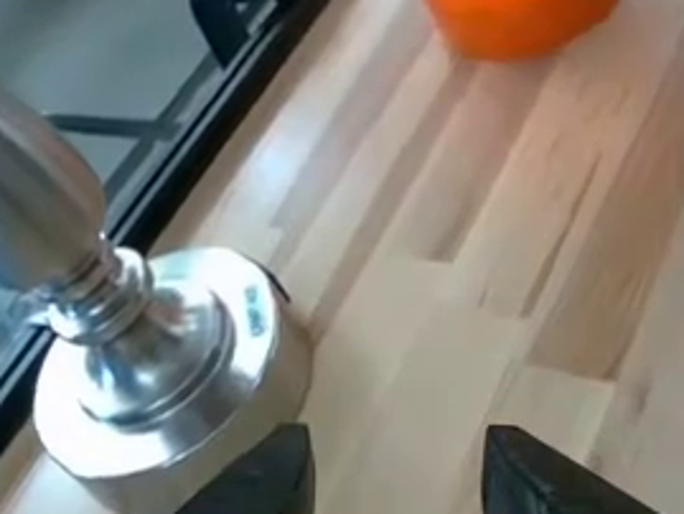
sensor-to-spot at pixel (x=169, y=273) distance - 40.1 cm.
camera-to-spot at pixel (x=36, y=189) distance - 28.9 cm.
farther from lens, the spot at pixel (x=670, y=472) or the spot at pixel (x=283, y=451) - The spot at pixel (x=670, y=472).
